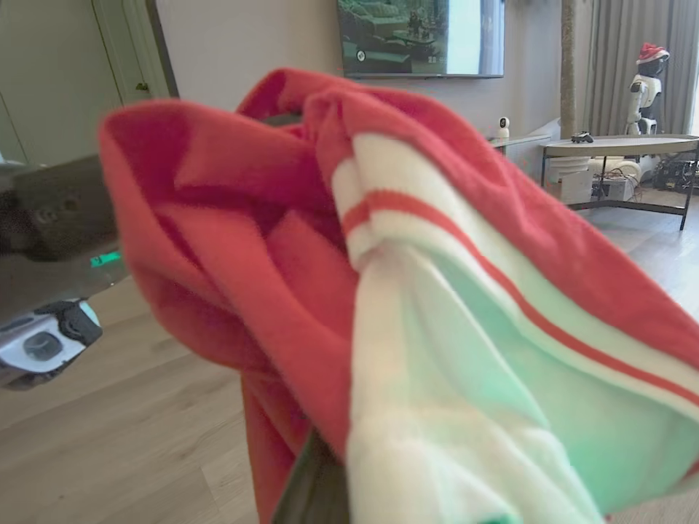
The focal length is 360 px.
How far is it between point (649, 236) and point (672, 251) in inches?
9.29

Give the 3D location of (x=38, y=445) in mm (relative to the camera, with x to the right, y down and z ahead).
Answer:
(-787, 467, 964)

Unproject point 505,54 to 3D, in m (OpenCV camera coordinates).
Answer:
(1.053, -1.404, 2.334)

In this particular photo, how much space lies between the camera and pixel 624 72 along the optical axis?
2708mm

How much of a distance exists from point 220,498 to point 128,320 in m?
1.13

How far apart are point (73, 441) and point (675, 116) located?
154.60 inches

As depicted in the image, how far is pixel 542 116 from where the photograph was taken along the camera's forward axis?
2.62m

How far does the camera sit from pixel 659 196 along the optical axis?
7.664ft

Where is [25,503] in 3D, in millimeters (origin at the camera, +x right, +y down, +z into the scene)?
(-696, 519, 806)

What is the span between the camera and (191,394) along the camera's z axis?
106.2 cm

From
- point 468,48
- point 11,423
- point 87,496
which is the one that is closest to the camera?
point 87,496

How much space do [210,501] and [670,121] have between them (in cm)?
368.8

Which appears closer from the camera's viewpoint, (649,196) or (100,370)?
(100,370)

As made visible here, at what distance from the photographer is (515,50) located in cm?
237.5

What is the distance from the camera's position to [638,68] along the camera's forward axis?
2489mm

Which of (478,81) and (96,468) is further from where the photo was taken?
(478,81)

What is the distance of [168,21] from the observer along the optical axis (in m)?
1.43

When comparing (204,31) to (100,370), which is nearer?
(100,370)

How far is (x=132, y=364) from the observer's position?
49.56 inches

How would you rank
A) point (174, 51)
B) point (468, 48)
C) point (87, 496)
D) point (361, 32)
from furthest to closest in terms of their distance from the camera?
point (468, 48)
point (361, 32)
point (174, 51)
point (87, 496)

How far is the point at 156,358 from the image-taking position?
1.28 m

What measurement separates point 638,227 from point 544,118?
1205 mm

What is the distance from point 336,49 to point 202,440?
5.729ft
